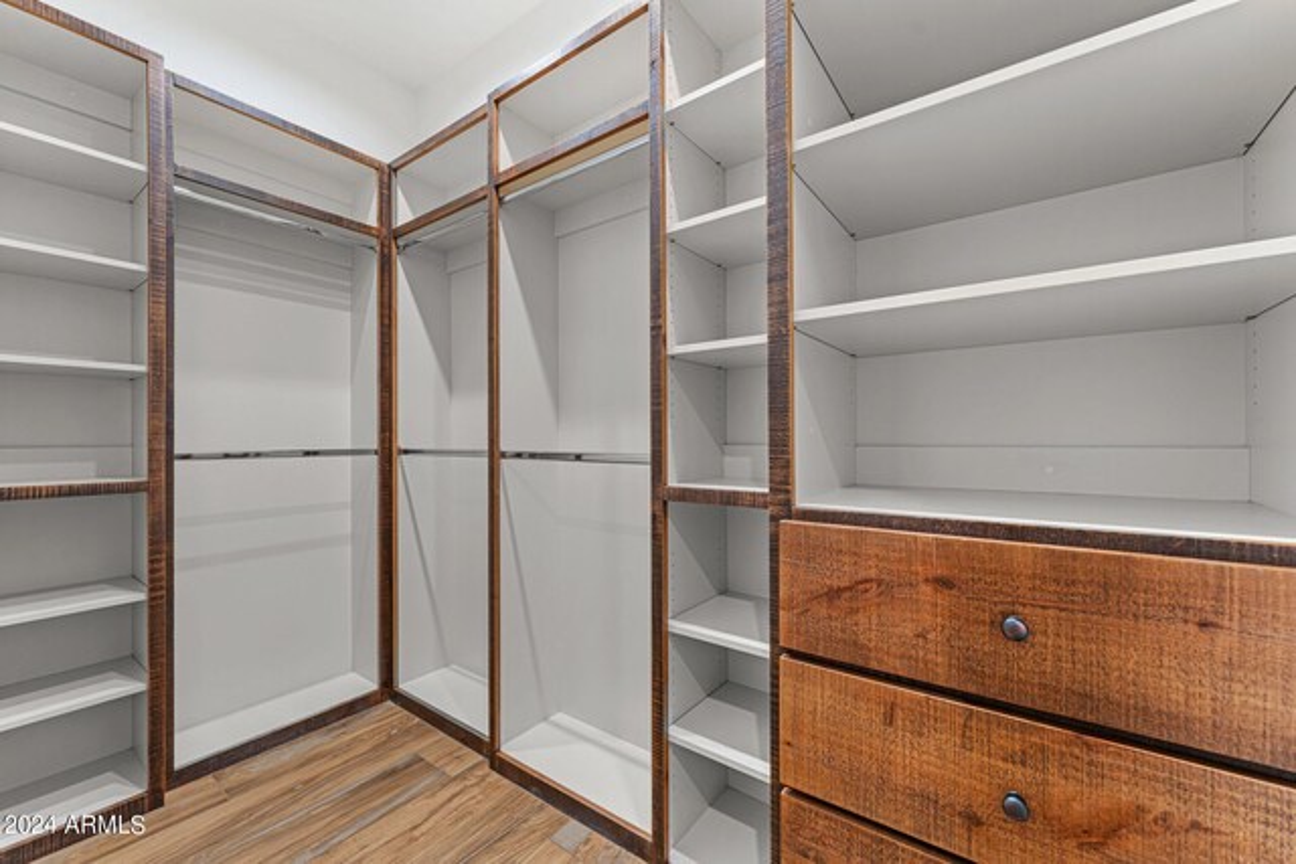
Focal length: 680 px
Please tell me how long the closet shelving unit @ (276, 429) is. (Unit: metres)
2.36 metres

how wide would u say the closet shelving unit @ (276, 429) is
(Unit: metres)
0.78 metres

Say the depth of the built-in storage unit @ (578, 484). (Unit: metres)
2.44 metres

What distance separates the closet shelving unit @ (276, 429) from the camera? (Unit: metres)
2.61 metres

